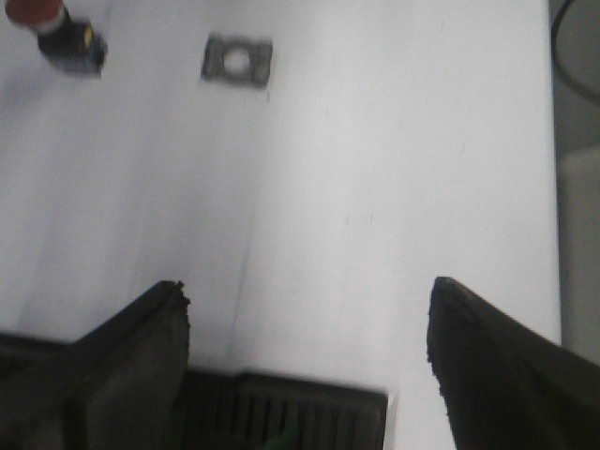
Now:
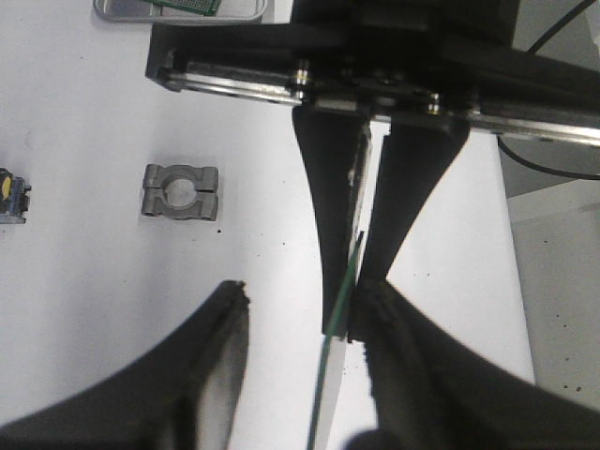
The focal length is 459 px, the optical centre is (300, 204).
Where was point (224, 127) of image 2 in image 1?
[282, 6]
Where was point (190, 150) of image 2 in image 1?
[249, 25]
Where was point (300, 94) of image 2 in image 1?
out of view
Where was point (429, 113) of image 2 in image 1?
out of view
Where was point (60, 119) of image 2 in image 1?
out of view
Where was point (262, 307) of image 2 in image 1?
[300, 166]
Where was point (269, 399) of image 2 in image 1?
[299, 242]
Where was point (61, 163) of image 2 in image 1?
[135, 28]
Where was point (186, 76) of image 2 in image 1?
moved
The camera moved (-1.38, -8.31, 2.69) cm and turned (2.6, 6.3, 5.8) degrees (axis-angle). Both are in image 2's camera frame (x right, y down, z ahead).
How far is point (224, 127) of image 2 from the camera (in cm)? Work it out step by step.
Match in image 1: (282, 6)
Lens distortion: small
With the camera's turn undone = (282, 6) rotated by (-2.6, -6.3, -5.8) degrees = (213, 33)
Parallax in y = 33 - 127 = -94 px
Pixels from centre = 33 - 204 = -171 px
Depth = (focal length * move down - pixels from centre * move ahead) / parallax = (459 * (-8.31) - (-171) * 2.69) / (-94) = (-3814.29 - (-459.99)) / (-94) = -3354.3 / (-94) = 35.7 cm
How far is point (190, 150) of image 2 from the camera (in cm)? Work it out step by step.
Match in image 1: (249, 25)
Lens distortion: small
With the camera's turn undone = (249, 25) rotated by (-2.6, -6.3, -5.8) degrees = (181, 54)
Parallax in y = 54 - 150 = -96 px
Pixels from centre = 54 - 204 = -150 px
Depth = (focal length * move down - pixels from centre * move ahead) / parallax = (459 * (-8.31) - (-150) * 2.69) / (-96) = (-3814.29 - (-403.5)) / (-96) = -3410.79 / (-96) = 35.5 cm
